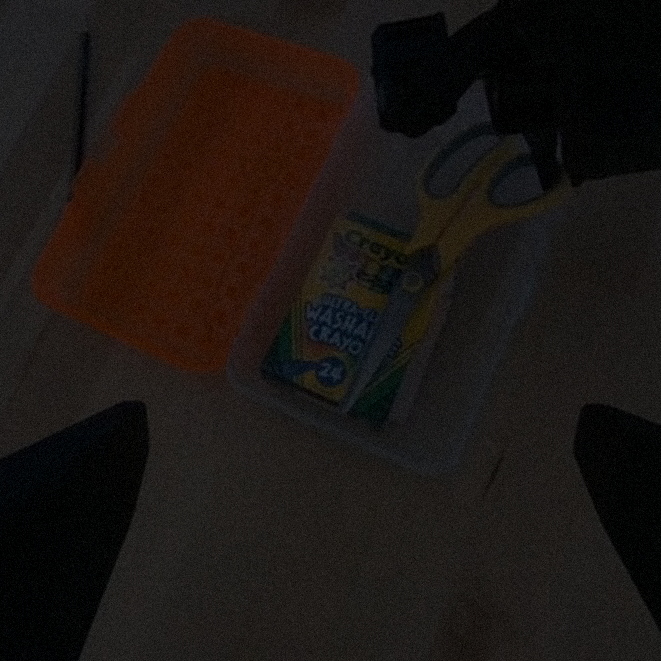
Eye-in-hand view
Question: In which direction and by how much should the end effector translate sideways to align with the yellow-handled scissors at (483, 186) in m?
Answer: Compared with the fingertips, the yellow-handled scissors at (483, 186) sit off to the side by 0.091 meters right.

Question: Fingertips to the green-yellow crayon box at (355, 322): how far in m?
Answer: The green-yellow crayon box at (355, 322) is located 0.207 meters from the end effector's fingertips.

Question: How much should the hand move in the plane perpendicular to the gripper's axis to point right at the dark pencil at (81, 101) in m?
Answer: The in-plane displacement between the gripper axis and the dark pencil at (81, 101) amounts to 0.173 meters left and 0.069 meters up.

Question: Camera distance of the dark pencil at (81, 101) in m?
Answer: The camera sees the dark pencil at (81, 101) at a depth of 0.428 meters.

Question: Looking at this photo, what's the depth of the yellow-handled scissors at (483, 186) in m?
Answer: The distance from the camera to the yellow-handled scissors at (483, 186) comes out to 0.339 meters.

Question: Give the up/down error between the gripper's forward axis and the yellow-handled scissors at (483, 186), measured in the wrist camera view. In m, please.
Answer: The vertical component of the yellow-handled scissors at (483, 186)'s offset from the gripper axis, in the wrist image, is 0.020 meters up.

